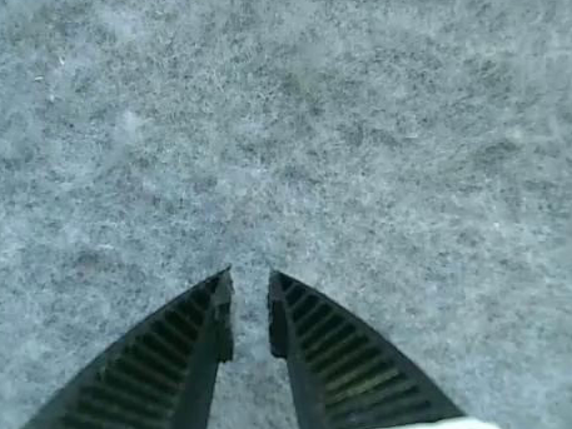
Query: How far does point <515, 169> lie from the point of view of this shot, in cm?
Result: ~13.2 cm
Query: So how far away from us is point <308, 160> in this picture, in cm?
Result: ~13.5 cm
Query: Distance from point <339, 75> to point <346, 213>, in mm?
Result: ~33 mm
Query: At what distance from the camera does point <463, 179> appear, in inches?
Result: ~5.2 in
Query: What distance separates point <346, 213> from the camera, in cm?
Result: ~13.4 cm
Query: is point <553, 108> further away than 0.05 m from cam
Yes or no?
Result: yes
